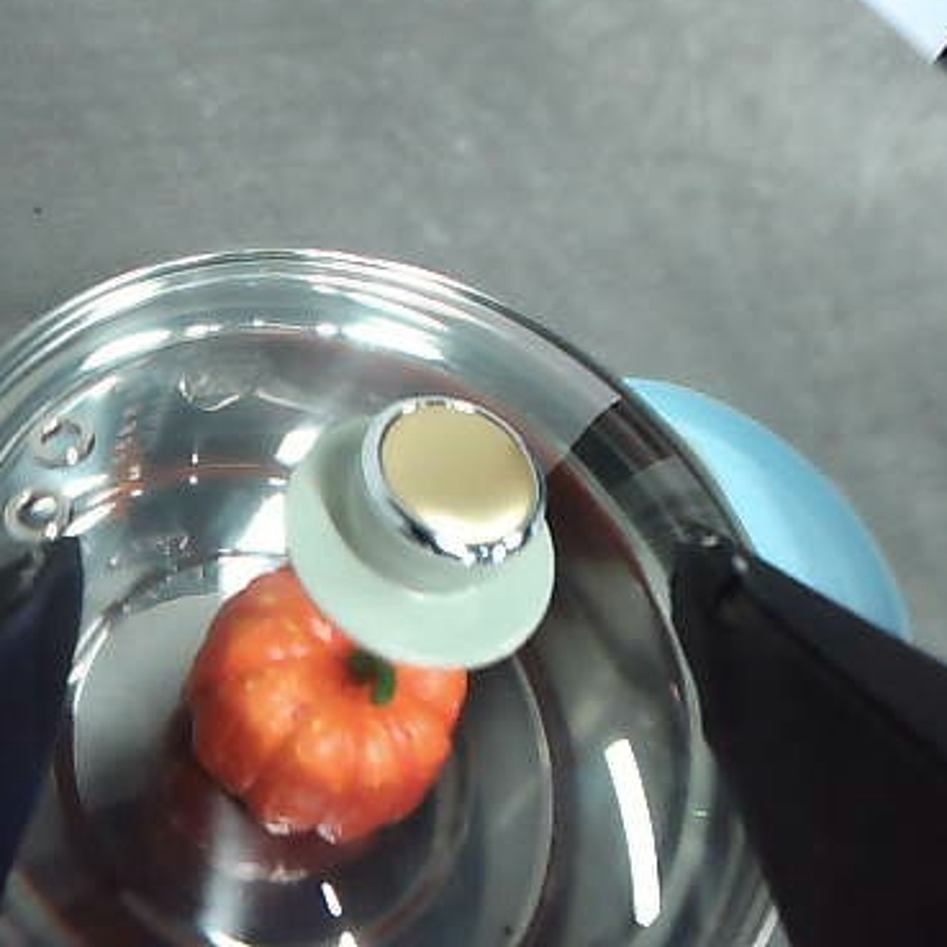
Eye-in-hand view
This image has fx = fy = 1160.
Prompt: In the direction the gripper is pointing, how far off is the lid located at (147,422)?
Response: Something like 8.7 inches.

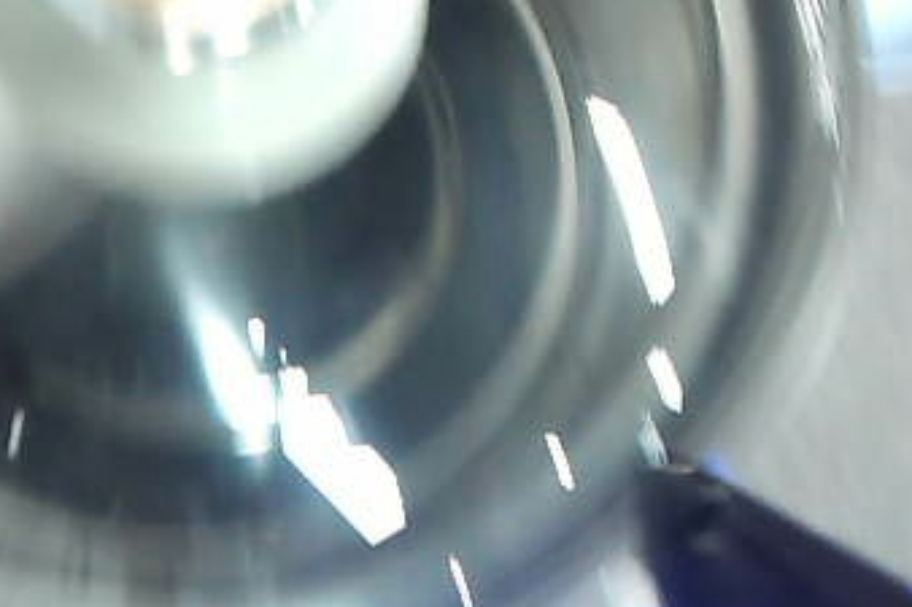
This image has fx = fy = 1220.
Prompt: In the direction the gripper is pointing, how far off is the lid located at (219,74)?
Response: Something like 2.2 inches.

